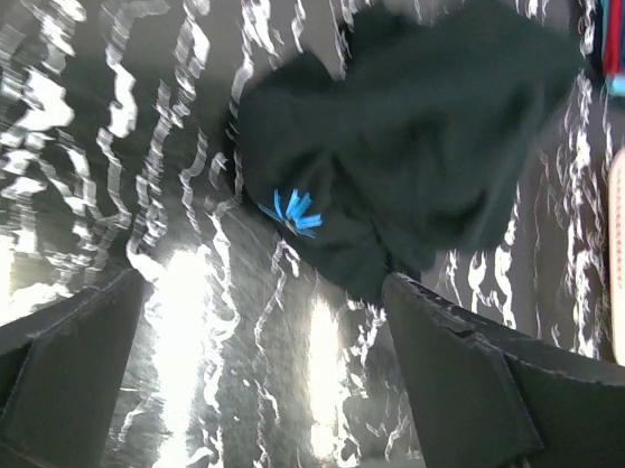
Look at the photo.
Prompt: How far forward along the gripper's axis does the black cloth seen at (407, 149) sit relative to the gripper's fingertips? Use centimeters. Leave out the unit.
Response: 17.0

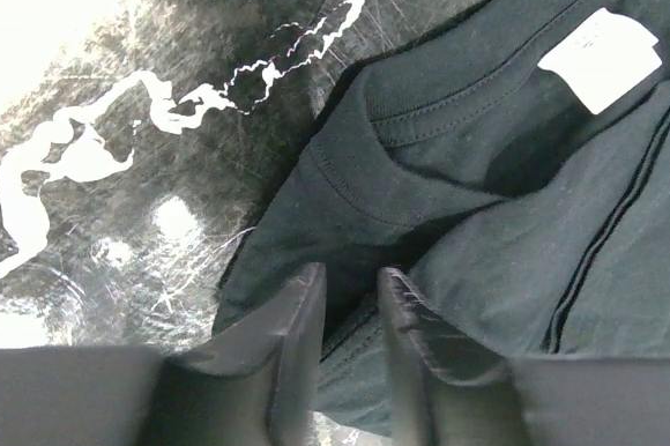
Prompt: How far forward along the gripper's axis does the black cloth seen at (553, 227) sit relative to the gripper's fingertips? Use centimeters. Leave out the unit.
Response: 3.4

